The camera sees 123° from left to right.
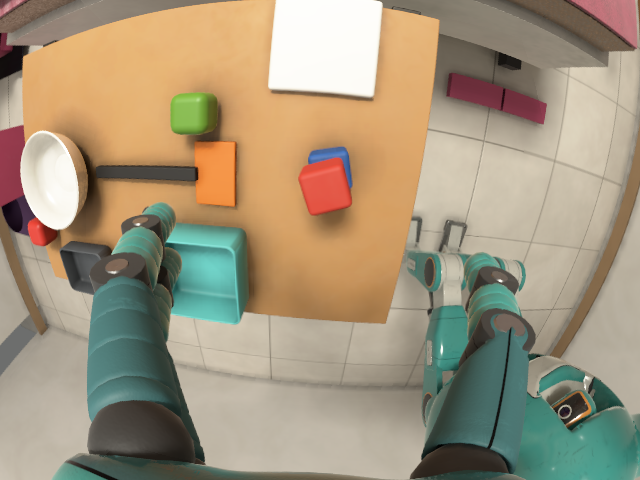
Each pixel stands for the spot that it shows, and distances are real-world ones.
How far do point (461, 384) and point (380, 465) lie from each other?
59.50 inches

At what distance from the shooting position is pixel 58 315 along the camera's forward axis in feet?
4.916

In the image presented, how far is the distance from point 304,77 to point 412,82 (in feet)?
0.373

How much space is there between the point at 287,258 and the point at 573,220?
4.927ft

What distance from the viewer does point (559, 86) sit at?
85.1 centimetres

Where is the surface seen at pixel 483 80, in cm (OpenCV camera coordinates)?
(61.1, -59.6, 88.7)

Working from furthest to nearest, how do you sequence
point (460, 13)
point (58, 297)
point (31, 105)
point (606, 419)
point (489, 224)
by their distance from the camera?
1. point (58, 297)
2. point (489, 224)
3. point (460, 13)
4. point (31, 105)
5. point (606, 419)

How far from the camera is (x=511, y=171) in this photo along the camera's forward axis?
3.385ft

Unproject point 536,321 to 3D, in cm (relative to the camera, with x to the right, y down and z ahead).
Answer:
(126.7, 47.7, 138.1)

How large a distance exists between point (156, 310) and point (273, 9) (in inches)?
12.37

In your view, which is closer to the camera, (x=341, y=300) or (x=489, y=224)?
(x=341, y=300)

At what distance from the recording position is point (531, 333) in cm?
7.2

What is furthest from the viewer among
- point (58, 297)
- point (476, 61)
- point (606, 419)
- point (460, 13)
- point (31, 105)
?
point (58, 297)

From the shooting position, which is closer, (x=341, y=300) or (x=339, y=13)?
(x=339, y=13)

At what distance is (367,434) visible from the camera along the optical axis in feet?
4.232

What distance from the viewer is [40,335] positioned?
1.436m

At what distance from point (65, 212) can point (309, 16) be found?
41.6 cm

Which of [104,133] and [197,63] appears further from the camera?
[104,133]

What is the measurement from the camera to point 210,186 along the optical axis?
1.057 feet

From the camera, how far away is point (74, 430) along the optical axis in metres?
0.961

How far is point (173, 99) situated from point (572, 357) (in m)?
2.140

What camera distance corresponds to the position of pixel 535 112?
88.6 cm

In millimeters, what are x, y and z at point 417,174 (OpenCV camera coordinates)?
(110, -74, 319)
